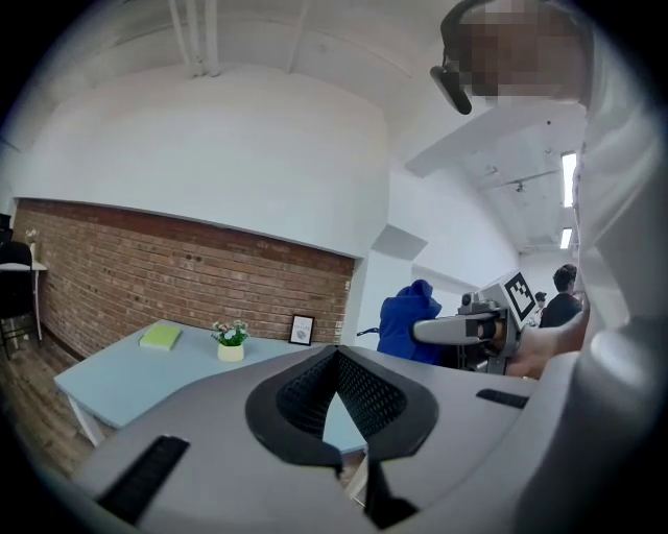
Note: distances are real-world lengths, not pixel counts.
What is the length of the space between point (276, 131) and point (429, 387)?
4.584 ft

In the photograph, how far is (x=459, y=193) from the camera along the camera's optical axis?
1.62 metres

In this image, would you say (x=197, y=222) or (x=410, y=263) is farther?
(x=410, y=263)

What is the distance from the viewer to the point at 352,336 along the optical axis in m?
1.03

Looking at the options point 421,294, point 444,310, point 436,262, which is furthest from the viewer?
point 444,310

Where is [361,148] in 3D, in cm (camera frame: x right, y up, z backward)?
(23.1, 100.3, -112.0)

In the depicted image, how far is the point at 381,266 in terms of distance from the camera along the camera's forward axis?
1.08 m

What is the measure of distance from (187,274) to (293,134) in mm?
1220

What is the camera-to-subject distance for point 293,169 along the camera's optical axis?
36.46 inches

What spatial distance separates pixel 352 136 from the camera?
3.595 feet

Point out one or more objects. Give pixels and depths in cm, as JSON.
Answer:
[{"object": "small flower pot", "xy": [231, 341], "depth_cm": 61.8}, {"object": "blue cloth", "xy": [409, 324], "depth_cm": 16.2}]

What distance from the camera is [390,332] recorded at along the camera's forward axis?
0.560 ft

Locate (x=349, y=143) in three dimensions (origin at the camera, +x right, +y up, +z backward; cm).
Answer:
(12.3, 101.8, -108.0)

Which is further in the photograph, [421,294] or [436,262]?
[436,262]

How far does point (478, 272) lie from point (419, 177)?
1629 mm

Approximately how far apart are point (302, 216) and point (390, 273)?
2.386 ft

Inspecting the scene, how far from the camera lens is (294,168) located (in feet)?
3.05

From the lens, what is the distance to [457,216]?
1.54 meters
